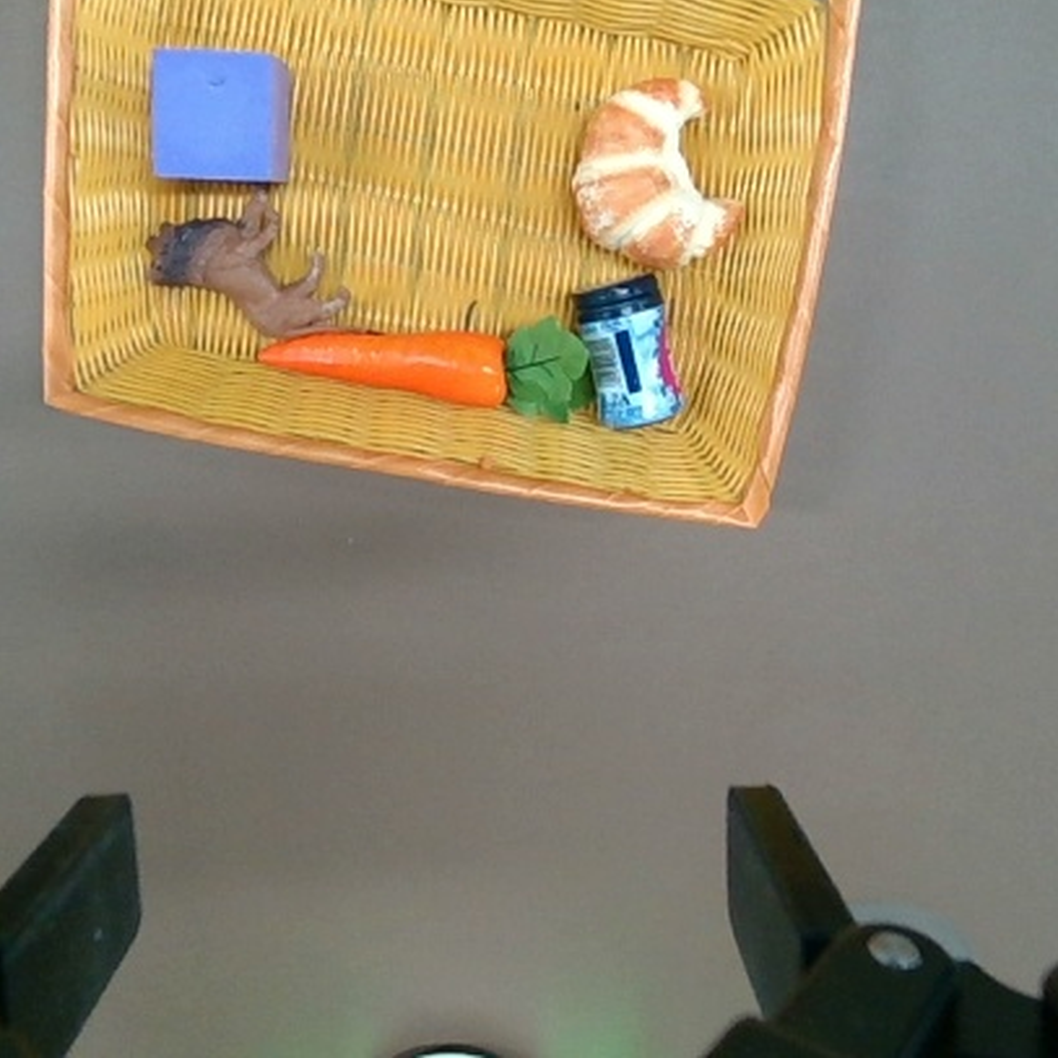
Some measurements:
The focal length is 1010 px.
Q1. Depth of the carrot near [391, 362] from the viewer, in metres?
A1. roughly 0.561m

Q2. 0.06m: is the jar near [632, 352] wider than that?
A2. no

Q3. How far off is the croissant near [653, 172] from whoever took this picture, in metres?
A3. roughly 0.521m

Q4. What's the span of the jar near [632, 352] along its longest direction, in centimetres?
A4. roughly 7.7cm

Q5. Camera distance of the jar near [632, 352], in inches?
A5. roughly 21.2in

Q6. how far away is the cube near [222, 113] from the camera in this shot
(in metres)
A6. roughly 0.501m

